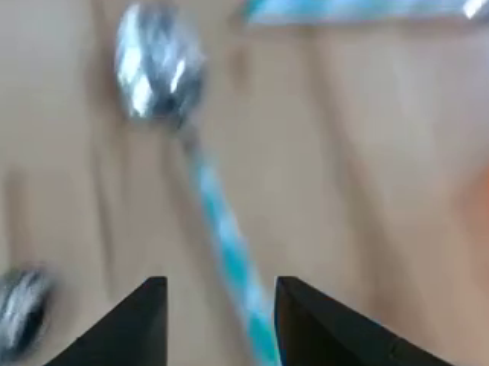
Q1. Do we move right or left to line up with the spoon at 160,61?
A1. left

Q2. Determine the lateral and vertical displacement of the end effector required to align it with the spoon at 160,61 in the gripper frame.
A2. left 23 mm, up 42 mm

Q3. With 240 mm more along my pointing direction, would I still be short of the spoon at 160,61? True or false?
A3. false

